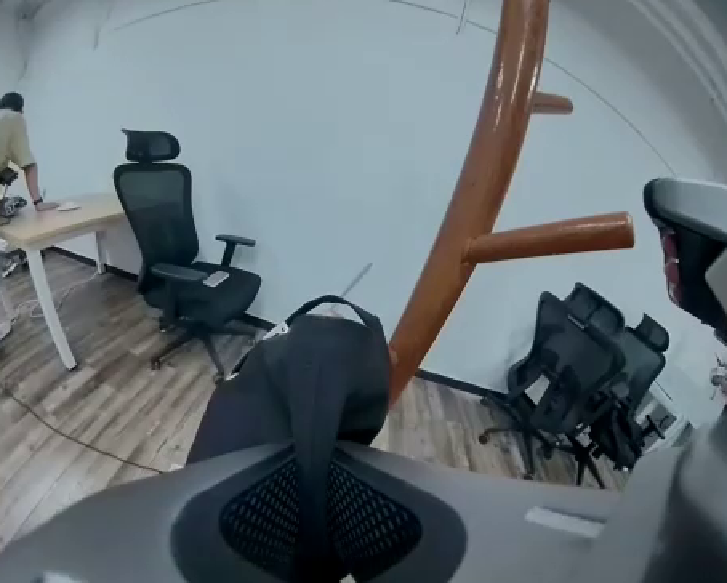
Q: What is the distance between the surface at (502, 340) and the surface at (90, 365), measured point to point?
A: 2.55 metres
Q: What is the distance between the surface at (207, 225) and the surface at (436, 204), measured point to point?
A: 1.38 metres
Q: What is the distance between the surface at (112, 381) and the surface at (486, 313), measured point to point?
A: 2.20 metres
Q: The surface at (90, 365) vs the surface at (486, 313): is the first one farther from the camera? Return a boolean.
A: false
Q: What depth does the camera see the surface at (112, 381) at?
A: 0.77 metres
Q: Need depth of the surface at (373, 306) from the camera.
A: 1.53 metres
